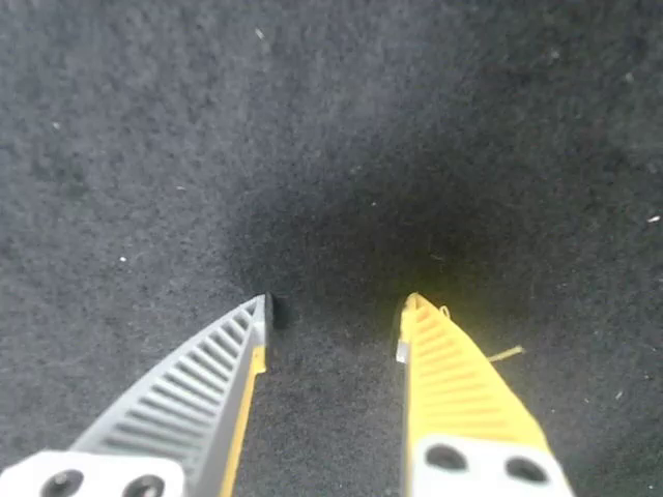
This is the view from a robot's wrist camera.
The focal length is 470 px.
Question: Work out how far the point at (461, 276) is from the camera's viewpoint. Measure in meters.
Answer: 0.148 m.

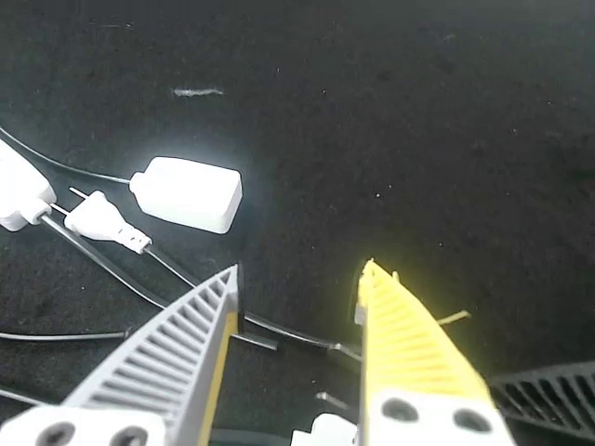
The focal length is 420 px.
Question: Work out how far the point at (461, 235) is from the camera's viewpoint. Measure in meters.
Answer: 0.238 m.

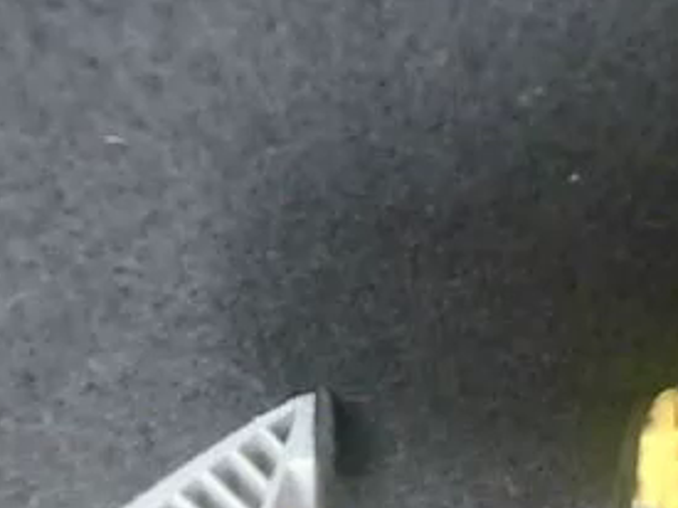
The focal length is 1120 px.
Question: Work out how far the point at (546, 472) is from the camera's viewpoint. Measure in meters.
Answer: 0.155 m.

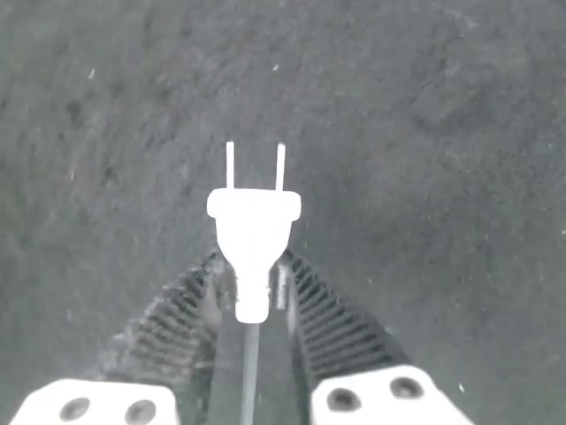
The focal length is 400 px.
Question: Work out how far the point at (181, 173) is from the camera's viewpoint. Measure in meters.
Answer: 0.151 m.

